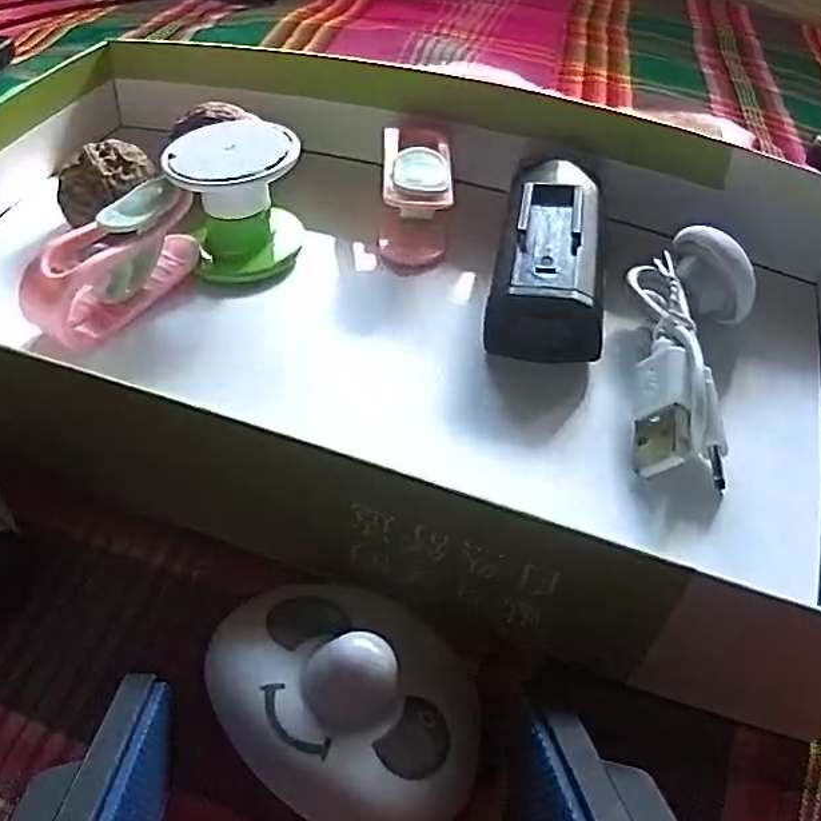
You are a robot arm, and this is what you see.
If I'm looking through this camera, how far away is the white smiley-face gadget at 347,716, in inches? 4.3in
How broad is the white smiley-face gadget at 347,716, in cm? 4.4cm
